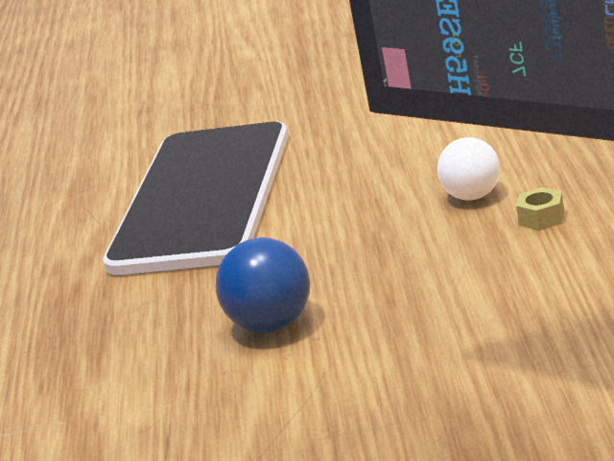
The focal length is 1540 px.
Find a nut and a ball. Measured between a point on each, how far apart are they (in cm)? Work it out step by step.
Nut: at (540, 208), depth ~ 67.8 cm
Ball: at (468, 169), depth ~ 70.2 cm
Gap across the image ~ 3.4 cm
Depth gap = 70.2 - 67.8 = 2.4 cm
Straight-line distance = sqrt(gap across the image**2 + depth gap**2) = sqrt(3.4**2 + 2.4**2) = 4.2 cm
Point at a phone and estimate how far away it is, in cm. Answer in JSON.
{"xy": [198, 199], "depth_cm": 75.9}
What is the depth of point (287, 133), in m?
0.821
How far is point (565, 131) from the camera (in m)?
0.505
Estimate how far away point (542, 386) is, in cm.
57.6
